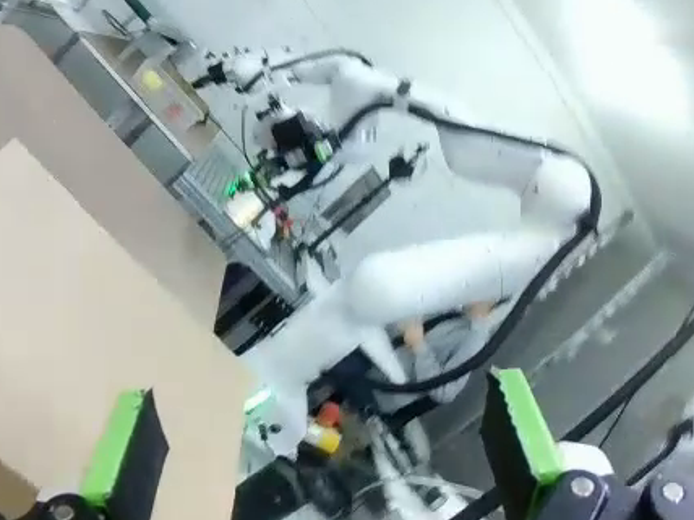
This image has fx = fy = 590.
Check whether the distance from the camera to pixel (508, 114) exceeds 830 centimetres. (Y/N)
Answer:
N.
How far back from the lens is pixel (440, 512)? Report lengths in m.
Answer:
Approx. 1.134 metres.
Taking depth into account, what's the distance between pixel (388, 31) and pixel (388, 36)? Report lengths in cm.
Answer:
Approx. 2.9 centimetres.
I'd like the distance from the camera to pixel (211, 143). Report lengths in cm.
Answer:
Approx. 210.6 centimetres.
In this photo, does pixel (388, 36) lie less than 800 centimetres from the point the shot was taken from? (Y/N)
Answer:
Y.
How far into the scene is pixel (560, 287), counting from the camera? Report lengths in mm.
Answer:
Approx. 3942 millimetres.
